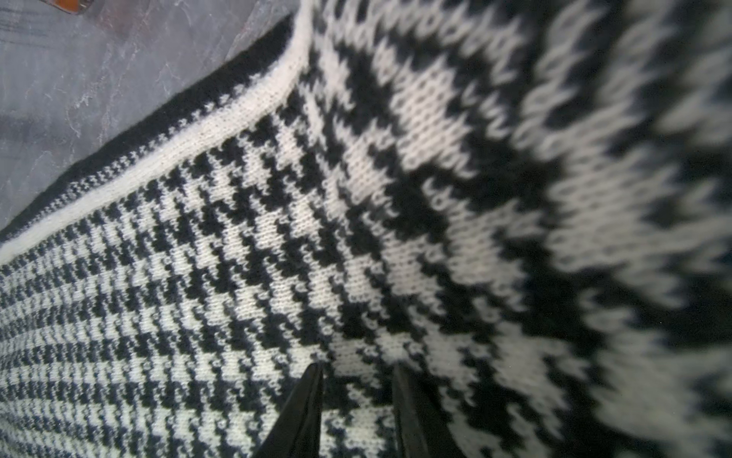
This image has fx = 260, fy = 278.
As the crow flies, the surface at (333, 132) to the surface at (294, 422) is 3.1 inches.
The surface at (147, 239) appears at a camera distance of 5.7 inches.
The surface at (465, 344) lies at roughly 3.0 inches from the camera.
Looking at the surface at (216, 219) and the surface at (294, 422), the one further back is the surface at (216, 219).
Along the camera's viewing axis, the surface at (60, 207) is 7.2 inches out.
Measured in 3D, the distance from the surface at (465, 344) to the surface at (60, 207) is 10.7 inches.
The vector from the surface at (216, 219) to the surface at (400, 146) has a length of 3.8 inches.
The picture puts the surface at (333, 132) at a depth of 3.4 inches.
